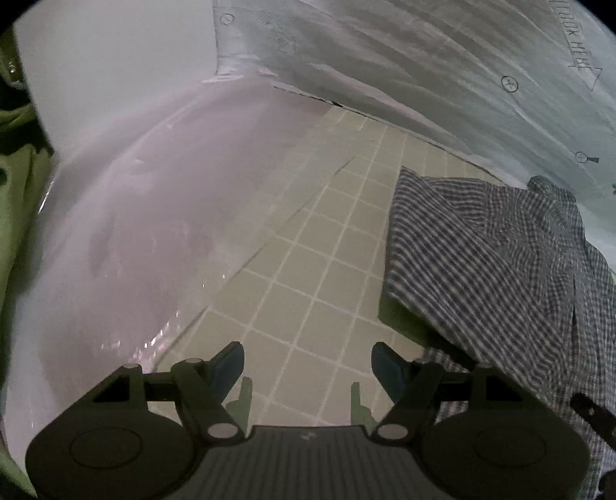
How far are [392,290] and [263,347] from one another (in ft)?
0.365

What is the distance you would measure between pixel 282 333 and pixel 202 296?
7.5cm

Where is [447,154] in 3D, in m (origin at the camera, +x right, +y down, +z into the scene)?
(0.245, -0.214, 0.443)

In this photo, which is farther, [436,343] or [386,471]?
[436,343]

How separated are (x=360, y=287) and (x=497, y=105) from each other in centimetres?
39.4

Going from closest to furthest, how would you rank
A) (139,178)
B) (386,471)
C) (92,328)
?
(386,471) → (92,328) → (139,178)

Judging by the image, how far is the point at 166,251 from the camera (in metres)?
0.250

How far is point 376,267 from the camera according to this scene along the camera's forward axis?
0.285 m

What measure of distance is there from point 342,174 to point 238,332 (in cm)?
23.7

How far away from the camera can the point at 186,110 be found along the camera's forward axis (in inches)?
15.22

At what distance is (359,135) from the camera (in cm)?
41.1

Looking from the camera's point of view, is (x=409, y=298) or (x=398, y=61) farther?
(x=398, y=61)

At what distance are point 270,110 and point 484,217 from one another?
36.1cm

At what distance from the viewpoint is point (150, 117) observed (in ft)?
1.182

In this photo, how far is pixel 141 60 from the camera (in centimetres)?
30.7

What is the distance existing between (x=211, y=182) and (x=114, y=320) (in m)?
0.186

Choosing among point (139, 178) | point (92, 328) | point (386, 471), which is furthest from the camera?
point (139, 178)

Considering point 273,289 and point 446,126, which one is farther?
point 446,126

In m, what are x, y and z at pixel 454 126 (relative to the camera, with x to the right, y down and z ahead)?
(0.248, -0.253, 0.403)

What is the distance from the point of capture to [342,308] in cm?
25.3

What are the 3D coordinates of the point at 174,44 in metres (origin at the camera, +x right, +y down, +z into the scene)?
(-0.240, -0.403, 0.341)

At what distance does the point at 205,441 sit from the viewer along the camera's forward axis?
5.4cm

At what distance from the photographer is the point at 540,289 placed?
28.3 centimetres
